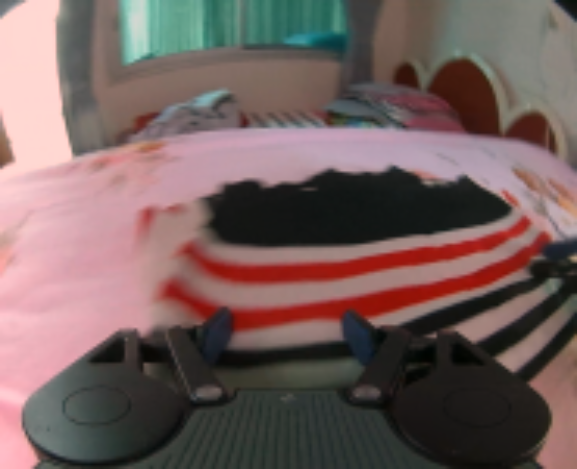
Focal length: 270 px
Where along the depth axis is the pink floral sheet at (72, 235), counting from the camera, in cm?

The camera is separated from the pink floral sheet at (72, 235) by 21.6cm.

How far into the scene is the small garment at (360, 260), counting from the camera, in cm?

Relative to the camera, the small garment at (360, 260) sits at a depth of 20.3cm.

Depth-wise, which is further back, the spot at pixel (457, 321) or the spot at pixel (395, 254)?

Between the spot at pixel (395, 254) and the spot at pixel (457, 321), the one that lies farther from the camera is the spot at pixel (395, 254).

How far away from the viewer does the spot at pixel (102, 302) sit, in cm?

Seen from the camera, the spot at pixel (102, 302) lies at a depth of 16.3cm.

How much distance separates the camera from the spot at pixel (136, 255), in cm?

The estimated depth of the spot at pixel (136, 255) from the camera is 20.0cm.

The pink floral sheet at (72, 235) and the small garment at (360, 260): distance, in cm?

The real-world distance between the pink floral sheet at (72, 235) and the small garment at (360, 260) is approximately 28.4cm.

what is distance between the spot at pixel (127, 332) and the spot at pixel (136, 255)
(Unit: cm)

Measured in 3D, the distance from the spot at pixel (127, 332) to the spot at pixel (136, 255) is 13.5cm.

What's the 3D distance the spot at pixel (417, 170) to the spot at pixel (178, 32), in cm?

As the crow flies, the spot at pixel (417, 170) to the spot at pixel (178, 32) is 184.4cm.

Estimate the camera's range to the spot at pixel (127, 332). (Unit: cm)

In this image, the depth of the spot at pixel (127, 332) is roughly 8.5cm.

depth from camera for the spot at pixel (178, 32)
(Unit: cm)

From where the picture was taken, the spot at pixel (178, 32) is about 124.2cm away.

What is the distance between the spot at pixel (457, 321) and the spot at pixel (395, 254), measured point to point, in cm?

The spot at pixel (395, 254) lies at a distance from the spot at pixel (457, 321) of about 7.6cm.

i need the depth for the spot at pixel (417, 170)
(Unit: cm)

As far as I can tell, the spot at pixel (417, 170) is 36.8cm from the camera.

